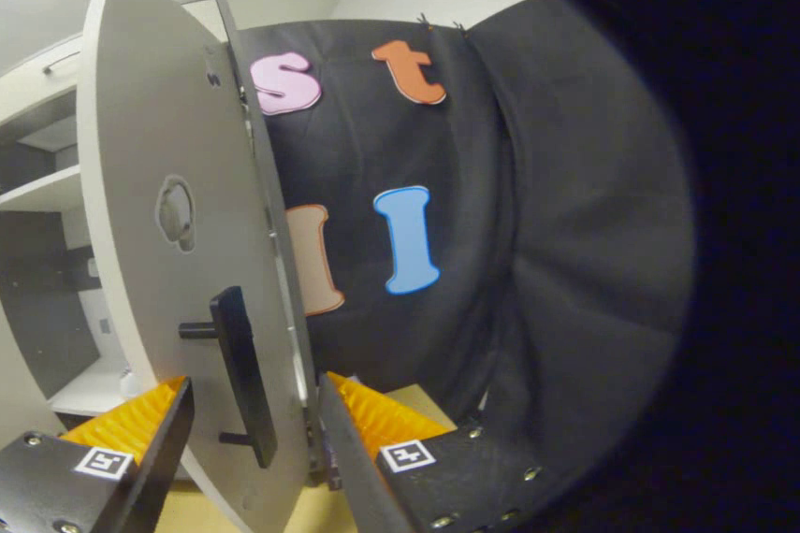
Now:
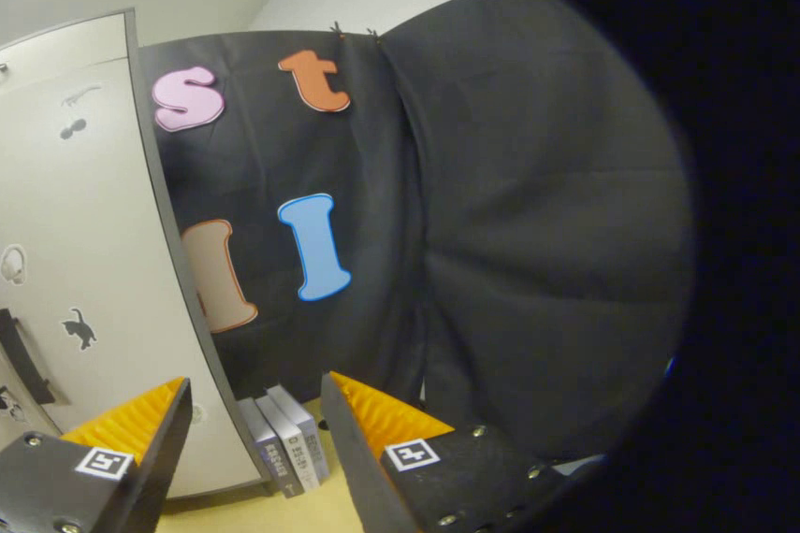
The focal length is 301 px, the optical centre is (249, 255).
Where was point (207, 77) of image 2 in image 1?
[301, 63]
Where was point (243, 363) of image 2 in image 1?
[325, 350]
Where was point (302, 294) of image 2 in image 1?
[390, 286]
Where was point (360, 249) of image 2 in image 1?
[451, 246]
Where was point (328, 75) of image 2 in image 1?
[422, 66]
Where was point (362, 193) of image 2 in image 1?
[458, 189]
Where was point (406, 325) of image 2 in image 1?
[484, 330]
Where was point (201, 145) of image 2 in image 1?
[299, 130]
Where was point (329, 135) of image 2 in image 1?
[427, 127]
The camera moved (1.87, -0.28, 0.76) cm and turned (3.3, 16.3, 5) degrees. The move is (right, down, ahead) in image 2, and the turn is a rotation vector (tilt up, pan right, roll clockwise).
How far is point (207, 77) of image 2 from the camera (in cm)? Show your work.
Same point in image 1: (301, 63)
Lens distortion: too large to triangulate
Depth by eye ≈ 72.1 cm
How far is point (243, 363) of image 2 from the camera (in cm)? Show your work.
Same point in image 1: (325, 350)
Lens distortion: too large to triangulate
Depth by eye ≈ 71.8 cm
